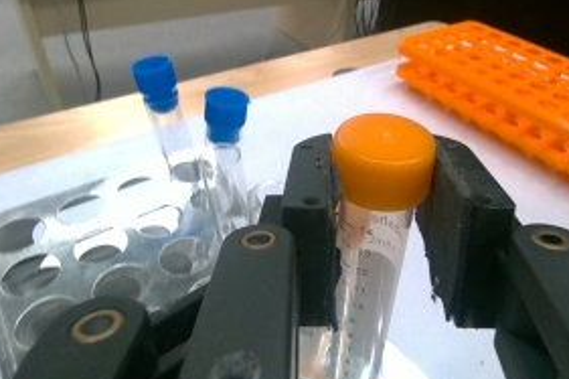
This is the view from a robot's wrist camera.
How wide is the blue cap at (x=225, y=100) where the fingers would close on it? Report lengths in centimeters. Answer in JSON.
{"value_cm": 1.5}

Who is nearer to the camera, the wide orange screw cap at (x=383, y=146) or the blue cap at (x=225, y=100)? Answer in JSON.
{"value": "wide orange screw cap"}

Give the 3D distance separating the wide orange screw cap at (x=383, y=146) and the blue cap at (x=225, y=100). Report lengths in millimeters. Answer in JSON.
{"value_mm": 83}

